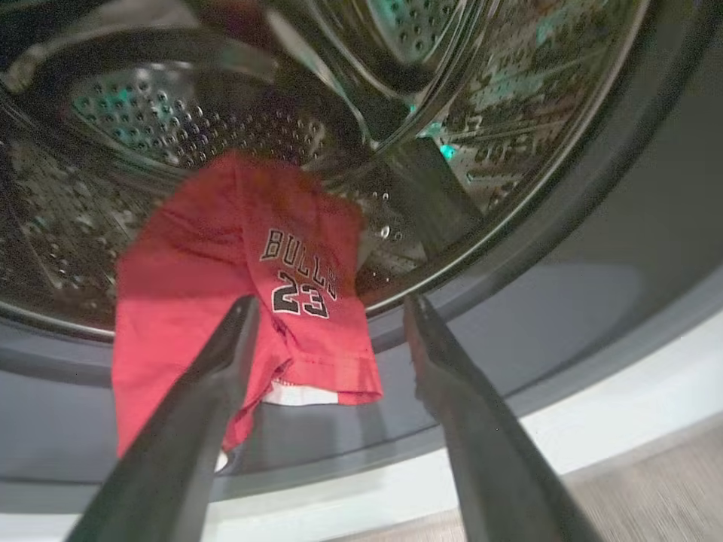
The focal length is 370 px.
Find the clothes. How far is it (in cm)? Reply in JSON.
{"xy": [201, 263], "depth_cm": 21.0}
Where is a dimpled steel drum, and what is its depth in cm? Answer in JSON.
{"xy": [201, 128], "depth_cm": 41.4}
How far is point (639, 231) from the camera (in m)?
0.12
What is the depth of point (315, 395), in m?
0.20
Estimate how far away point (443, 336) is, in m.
0.09
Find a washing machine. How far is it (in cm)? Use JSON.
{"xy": [690, 345], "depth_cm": 16.3}
